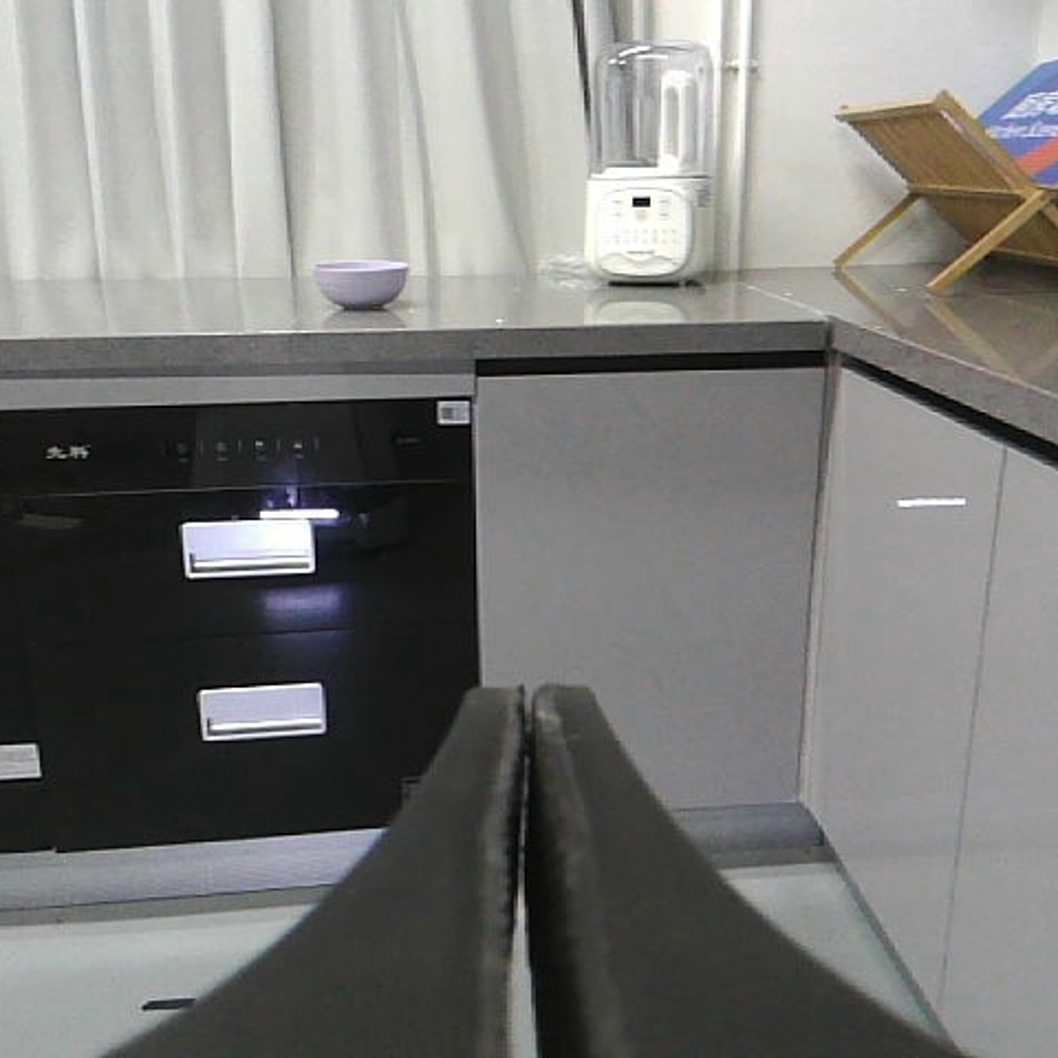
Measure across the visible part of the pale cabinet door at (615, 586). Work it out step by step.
True size ≈ 45.4 cm
Edge pixels: (480, 585), (810, 589)
Size in the image = sqrt((810 - 480)^2 + (589 - 585)^2) = 330 px
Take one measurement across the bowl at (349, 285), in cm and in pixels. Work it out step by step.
True size ≈ 11.4 cm
Edge pixels: (318, 285), (404, 285)
Size in the image = 404 - 318 = 86 px
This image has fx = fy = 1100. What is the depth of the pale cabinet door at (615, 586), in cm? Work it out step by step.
Depth = focal length * true size / size in the image = 1100 * 45.4 / 330 = 151.3 cm
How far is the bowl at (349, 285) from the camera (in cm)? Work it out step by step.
Depth = focal length * true size / size in the image = 1100 * 11.4 / 86 = 145.8 cm
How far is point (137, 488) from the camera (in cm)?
137.9
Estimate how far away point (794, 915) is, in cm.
153.3
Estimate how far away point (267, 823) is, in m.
1.550
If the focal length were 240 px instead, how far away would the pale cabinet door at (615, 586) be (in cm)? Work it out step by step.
Depth = focal length * true size / size in the image = 240 * 45.4 / 330 = 33.0 cm
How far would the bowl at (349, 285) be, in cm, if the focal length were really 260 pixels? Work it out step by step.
Depth = focal length * true size / size in the image = 260 * 11.4 / 86 = 34.5 cm
